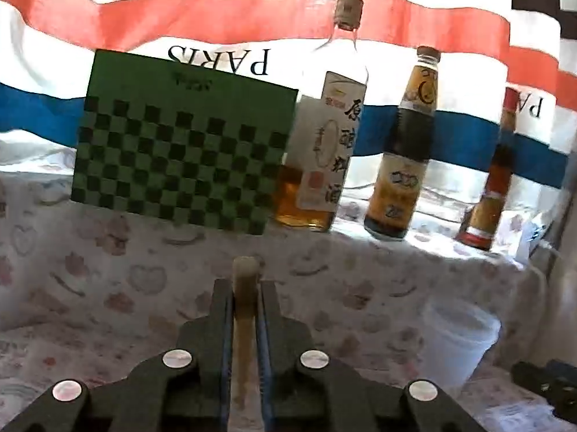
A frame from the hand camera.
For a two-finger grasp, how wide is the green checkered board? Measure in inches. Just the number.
6.7

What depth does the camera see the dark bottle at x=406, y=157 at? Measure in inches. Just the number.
15.1

